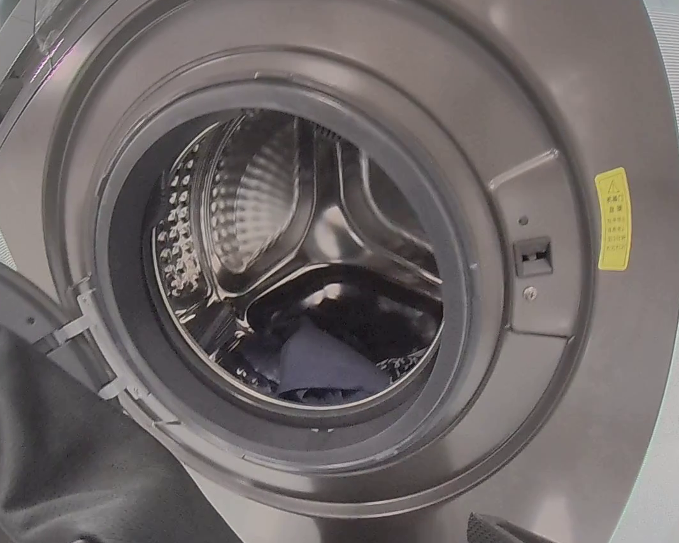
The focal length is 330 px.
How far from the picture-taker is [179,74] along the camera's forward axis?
19.8cm

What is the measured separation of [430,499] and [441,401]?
11.0 cm

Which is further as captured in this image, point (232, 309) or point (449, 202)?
point (232, 309)

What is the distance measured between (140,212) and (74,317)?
14.2 centimetres

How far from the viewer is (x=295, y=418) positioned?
0.329 m

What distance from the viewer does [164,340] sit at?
32.0 cm

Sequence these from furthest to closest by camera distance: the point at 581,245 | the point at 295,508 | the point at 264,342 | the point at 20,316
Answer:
the point at 264,342 → the point at 295,508 → the point at 20,316 → the point at 581,245

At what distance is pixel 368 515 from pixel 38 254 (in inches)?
17.37

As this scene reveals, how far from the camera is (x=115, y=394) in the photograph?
0.286 m

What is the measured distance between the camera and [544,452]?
0.200 meters

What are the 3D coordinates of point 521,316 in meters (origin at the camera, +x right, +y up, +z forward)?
(0.111, -0.023, 0.189)

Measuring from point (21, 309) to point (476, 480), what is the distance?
43.0 cm

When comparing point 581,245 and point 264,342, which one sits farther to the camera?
point 264,342

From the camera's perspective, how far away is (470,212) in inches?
7.09

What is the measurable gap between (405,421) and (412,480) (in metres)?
0.074

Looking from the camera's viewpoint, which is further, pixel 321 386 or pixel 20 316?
pixel 321 386

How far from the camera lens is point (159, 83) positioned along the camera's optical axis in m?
0.202

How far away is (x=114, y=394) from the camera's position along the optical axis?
0.285 m

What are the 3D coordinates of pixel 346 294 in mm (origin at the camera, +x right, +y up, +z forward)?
(12, -36, 539)

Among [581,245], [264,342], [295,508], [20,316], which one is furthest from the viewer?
[264,342]

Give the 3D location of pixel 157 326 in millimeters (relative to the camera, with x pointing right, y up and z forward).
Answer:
(-194, -52, 320)

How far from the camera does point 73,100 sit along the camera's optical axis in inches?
8.23

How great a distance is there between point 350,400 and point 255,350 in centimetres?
24.0
